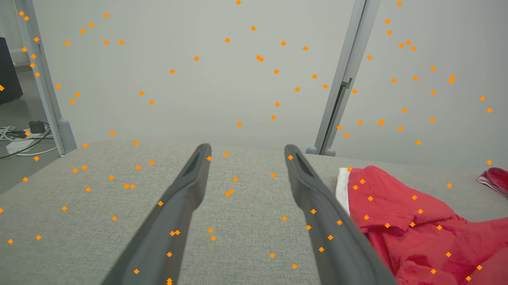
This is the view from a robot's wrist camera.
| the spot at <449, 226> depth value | 0.22 meters. |
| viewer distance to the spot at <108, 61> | 0.64 meters. |
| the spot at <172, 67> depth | 0.64 meters. |
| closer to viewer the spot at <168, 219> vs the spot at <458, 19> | The spot at <168, 219>. |
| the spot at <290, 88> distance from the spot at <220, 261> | 0.57 meters. |
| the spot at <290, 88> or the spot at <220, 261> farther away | The spot at <290, 88>. |
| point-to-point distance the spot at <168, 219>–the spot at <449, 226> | 0.31 meters. |
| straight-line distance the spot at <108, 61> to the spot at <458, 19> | 1.11 meters. |
